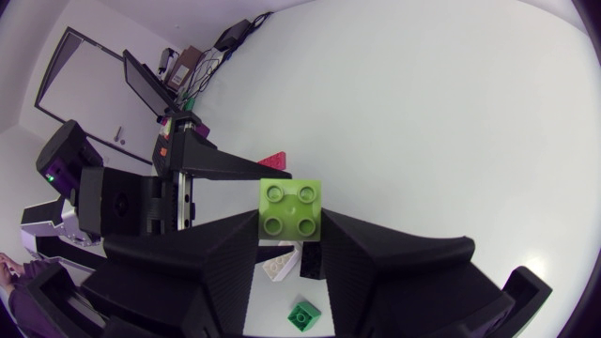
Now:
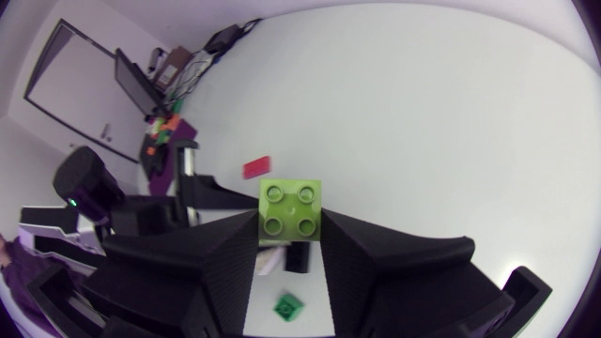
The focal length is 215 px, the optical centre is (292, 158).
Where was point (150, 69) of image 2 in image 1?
[161, 70]
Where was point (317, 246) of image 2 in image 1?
hidden
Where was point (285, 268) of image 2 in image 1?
[301, 274]
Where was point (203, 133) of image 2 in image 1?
[217, 132]
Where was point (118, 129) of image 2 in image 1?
[131, 131]
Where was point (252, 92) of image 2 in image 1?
[264, 87]
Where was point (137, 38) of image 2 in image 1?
[147, 40]
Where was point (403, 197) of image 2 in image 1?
[430, 195]
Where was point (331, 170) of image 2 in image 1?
[350, 166]
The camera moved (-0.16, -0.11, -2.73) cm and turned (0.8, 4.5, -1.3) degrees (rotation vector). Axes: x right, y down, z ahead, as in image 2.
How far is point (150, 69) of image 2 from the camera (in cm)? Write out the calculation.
Match in image 1: (161, 70)
Lens distortion: too large to triangulate
Depth ≈ 93.0 cm
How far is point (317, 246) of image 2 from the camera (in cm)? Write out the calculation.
Match in image 1: hidden, so can't triangulate
Depth ≈ 28.3 cm
